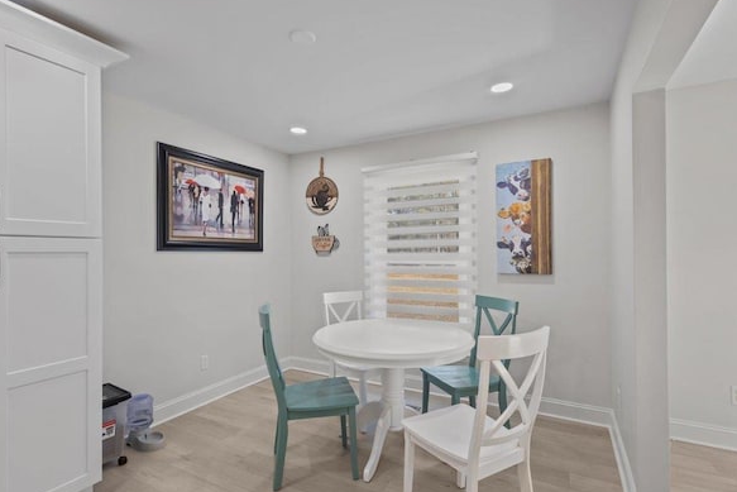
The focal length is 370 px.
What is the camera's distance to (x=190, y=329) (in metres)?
3.11

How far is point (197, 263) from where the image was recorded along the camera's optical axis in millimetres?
3177

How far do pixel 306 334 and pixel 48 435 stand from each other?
8.37 ft

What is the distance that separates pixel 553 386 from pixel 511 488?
3.91 ft

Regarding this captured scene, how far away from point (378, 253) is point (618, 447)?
233 cm

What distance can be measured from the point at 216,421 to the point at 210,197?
1844mm

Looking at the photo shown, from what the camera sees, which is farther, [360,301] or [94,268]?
[360,301]

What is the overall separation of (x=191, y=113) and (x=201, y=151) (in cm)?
33

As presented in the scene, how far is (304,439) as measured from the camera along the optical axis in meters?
2.57

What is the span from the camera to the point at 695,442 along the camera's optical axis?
2.56 metres

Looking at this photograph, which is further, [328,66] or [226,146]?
[226,146]

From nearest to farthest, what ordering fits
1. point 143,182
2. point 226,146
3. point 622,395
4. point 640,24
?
point 640,24 < point 622,395 < point 143,182 < point 226,146

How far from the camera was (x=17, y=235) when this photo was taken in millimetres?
1628

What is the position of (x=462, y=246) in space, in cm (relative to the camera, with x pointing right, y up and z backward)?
(83, 0, -334)

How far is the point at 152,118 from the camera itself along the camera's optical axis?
111 inches

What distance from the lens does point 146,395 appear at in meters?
2.60

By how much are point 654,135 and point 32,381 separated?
3.07m

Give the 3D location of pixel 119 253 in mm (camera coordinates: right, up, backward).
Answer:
(-1780, -54, -2617)

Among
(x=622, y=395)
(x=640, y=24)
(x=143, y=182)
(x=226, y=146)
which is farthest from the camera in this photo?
(x=226, y=146)

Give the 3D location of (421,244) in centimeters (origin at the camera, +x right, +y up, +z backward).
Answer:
(49, 1, -351)

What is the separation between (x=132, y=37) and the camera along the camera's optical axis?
193 centimetres

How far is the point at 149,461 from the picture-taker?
2.29m

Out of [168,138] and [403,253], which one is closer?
[168,138]
